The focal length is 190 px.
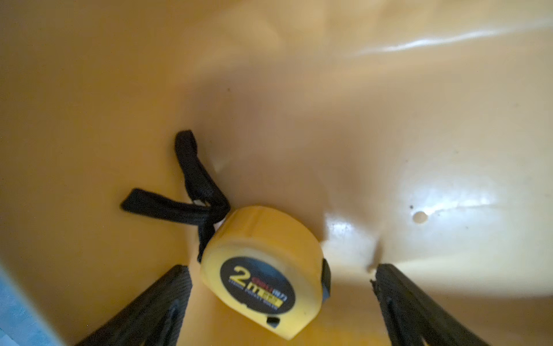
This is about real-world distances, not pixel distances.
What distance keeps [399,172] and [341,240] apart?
0.139 ft

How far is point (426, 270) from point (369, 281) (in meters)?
0.028

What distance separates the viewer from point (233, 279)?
92mm

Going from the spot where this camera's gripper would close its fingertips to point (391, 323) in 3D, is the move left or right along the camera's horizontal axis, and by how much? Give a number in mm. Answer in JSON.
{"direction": "right", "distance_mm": 48}

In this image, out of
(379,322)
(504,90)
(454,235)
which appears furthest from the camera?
(379,322)

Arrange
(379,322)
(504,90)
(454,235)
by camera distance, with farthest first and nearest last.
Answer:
(379,322) → (454,235) → (504,90)

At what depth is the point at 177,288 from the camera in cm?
8.6

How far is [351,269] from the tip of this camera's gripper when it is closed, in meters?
0.043

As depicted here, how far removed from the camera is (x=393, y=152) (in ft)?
0.265

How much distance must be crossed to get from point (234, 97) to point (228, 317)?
0.112m

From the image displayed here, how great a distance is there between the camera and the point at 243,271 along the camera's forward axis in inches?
3.49

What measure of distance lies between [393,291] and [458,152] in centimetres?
5.8

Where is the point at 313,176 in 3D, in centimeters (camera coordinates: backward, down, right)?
(-9.1, 0.3, 1.7)

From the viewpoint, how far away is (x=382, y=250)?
9.9cm

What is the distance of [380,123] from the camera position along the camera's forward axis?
7.8 cm

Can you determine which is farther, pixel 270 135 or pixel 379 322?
pixel 379 322

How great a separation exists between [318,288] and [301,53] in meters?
0.092

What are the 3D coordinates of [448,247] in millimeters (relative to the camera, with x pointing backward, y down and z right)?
(-91, 35, 81)

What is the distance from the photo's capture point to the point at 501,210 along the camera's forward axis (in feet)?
0.265

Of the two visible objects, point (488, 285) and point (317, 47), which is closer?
point (317, 47)

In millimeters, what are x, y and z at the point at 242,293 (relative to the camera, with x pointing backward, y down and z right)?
(-95, 57, -18)

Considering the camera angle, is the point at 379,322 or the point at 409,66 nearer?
the point at 409,66

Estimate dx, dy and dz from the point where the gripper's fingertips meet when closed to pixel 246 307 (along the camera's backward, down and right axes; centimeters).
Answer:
(-0.3, 1.6, -1.6)

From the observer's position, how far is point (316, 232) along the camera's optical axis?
10.3 centimetres

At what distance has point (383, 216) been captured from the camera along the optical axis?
0.092 m

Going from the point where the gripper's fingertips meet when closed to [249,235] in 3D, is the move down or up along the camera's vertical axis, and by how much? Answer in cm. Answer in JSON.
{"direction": "up", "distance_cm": 2.3}

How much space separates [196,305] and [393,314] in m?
0.095
